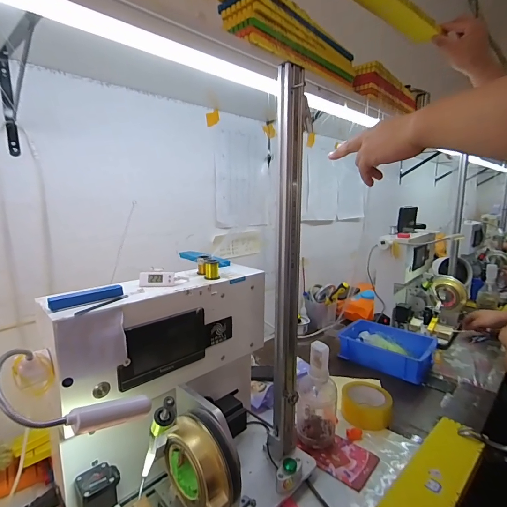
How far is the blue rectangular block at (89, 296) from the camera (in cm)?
40.9
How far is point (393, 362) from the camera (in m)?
0.922
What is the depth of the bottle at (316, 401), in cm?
62.5
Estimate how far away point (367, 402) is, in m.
0.686
